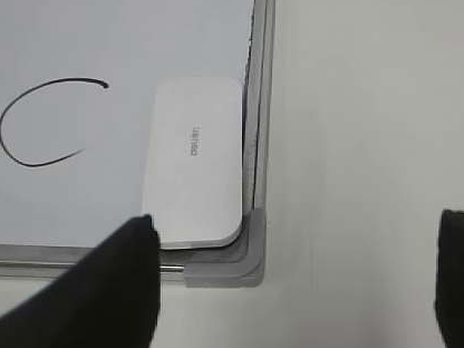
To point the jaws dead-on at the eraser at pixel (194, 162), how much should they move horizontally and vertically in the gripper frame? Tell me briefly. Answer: The gripper should go 6.2cm left and 8.7cm down.
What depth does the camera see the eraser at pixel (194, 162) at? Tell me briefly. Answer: The depth is 35.2cm.
